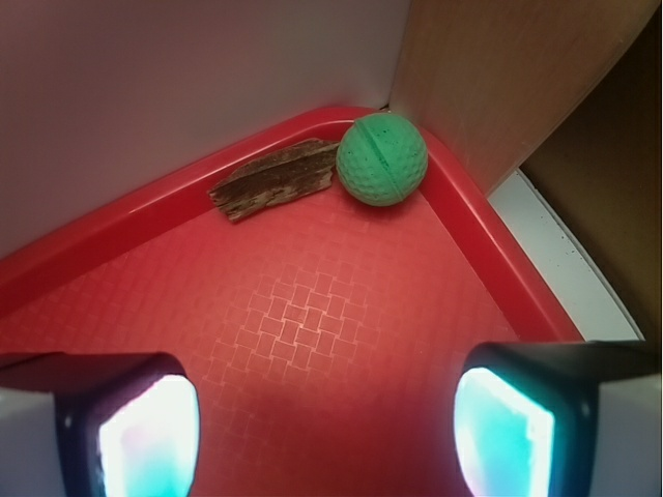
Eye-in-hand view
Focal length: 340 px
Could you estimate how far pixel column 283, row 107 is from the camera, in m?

0.162 metres.

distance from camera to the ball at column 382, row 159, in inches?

It's roughly 5.4 inches from the lens.

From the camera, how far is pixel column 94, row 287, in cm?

16.0 centimetres.

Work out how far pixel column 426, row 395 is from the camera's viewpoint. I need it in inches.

I'd say 5.6 inches.

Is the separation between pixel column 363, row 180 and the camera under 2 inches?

no

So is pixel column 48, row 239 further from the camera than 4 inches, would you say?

yes

